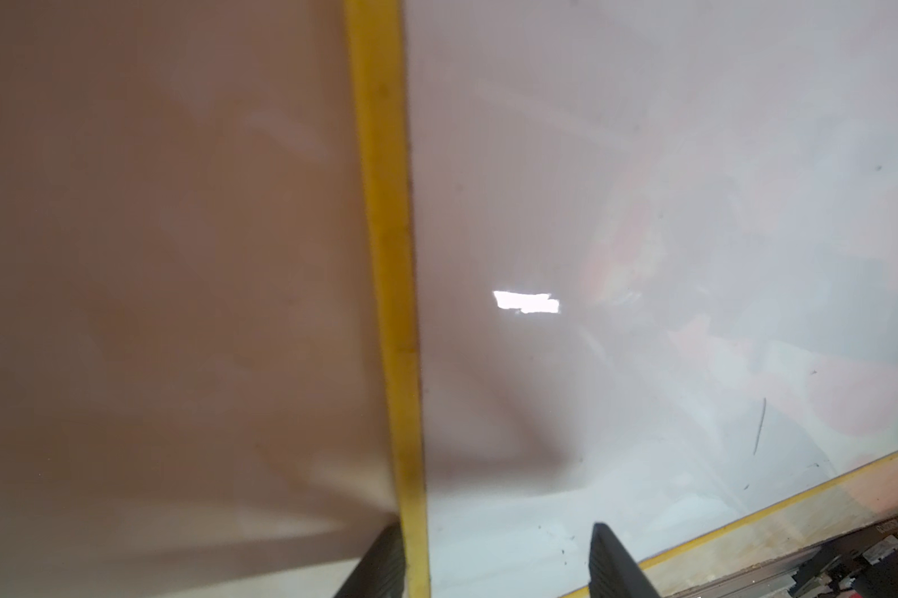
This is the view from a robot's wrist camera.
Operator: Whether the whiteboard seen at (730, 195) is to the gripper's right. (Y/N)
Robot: Y
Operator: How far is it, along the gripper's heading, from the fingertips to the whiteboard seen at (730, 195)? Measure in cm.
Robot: 0.8cm
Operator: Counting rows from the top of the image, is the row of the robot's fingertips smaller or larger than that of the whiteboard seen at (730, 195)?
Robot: larger
